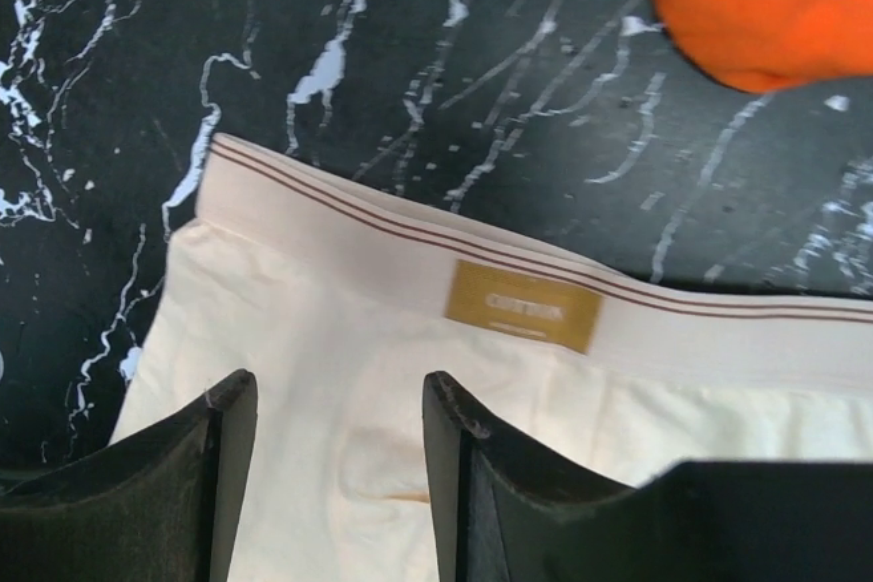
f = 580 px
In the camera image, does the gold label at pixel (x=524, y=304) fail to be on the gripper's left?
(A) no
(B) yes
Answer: (B) yes
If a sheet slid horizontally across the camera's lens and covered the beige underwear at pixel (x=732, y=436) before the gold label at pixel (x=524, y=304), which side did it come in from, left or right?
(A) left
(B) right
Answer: (B) right
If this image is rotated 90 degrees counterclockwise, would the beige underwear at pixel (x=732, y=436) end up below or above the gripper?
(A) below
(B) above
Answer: (B) above
